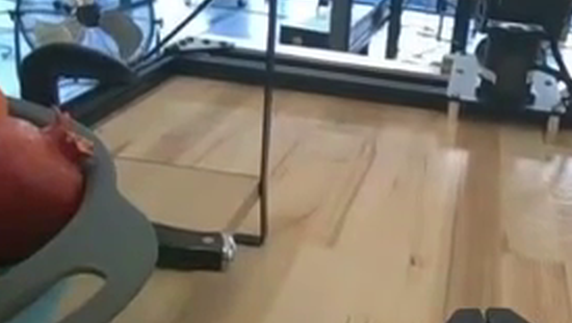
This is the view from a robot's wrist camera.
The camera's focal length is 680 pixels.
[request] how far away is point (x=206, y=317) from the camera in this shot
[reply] 380 millimeters
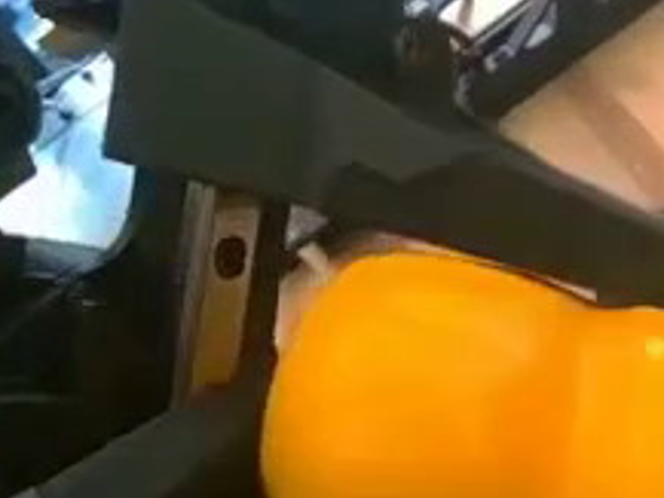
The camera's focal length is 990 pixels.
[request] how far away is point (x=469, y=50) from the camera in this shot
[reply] 566 millimeters
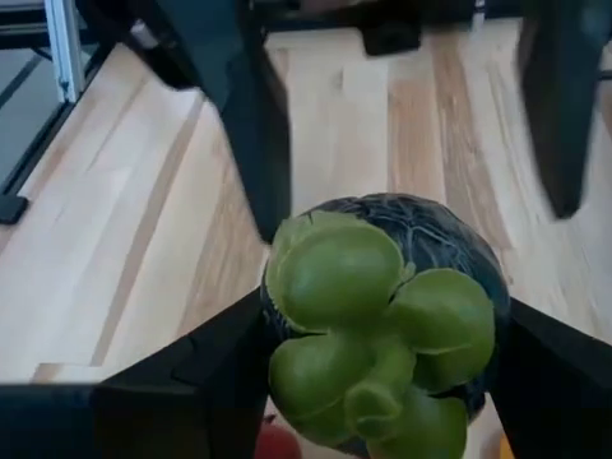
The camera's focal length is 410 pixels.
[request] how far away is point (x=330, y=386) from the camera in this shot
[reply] 70 millimeters
